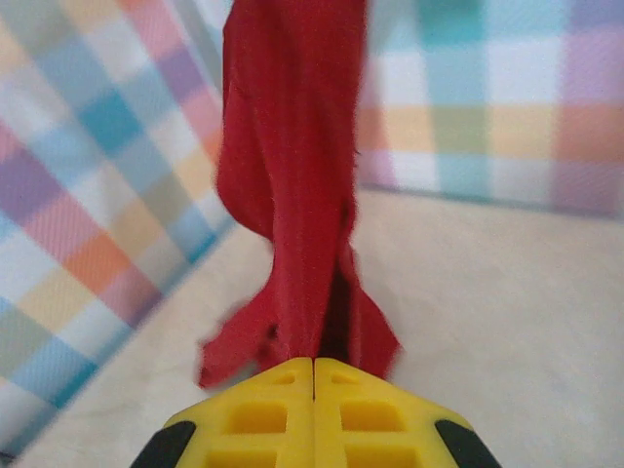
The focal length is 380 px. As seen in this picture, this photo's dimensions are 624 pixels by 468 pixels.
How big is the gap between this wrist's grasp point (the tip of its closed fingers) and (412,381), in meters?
0.419

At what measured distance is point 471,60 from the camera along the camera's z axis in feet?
1.692

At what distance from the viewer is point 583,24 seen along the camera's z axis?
0.424 metres

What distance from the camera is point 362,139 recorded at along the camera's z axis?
28.42 inches

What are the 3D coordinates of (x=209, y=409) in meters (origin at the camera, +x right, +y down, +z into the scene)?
(-0.017, 0.031, 0.068)

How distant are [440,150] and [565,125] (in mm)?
183

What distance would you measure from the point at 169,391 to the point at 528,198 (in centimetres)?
63.8

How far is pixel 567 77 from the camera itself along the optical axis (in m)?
0.467

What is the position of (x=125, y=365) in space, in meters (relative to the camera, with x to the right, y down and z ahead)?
(-0.307, 0.219, 0.641)

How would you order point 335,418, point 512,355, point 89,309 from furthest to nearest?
point 89,309, point 512,355, point 335,418

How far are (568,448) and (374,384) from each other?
0.418m

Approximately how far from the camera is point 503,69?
19.72 inches

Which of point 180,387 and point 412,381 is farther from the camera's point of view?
point 180,387

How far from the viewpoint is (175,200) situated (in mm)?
777

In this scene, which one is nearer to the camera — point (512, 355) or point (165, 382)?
point (512, 355)

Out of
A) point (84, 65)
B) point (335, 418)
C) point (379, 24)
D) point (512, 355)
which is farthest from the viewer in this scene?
point (84, 65)

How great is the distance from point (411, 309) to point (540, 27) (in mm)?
383

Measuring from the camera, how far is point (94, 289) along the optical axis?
67.9 centimetres

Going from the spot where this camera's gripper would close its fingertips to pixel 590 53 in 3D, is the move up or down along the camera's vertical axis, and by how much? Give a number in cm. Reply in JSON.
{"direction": "up", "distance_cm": 24.5}

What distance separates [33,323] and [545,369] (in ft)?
2.405

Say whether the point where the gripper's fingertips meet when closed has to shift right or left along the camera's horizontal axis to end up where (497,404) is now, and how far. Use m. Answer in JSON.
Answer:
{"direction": "right", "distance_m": 0.207}

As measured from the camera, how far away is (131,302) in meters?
0.740

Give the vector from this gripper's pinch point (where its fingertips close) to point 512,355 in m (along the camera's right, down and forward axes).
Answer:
(0.240, 0.106, 0.355)

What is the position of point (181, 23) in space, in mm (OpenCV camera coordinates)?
(-237, -400, 718)

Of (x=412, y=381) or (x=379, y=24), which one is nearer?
(x=412, y=381)

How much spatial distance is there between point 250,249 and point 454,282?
0.387m

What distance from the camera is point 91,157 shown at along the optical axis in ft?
2.087
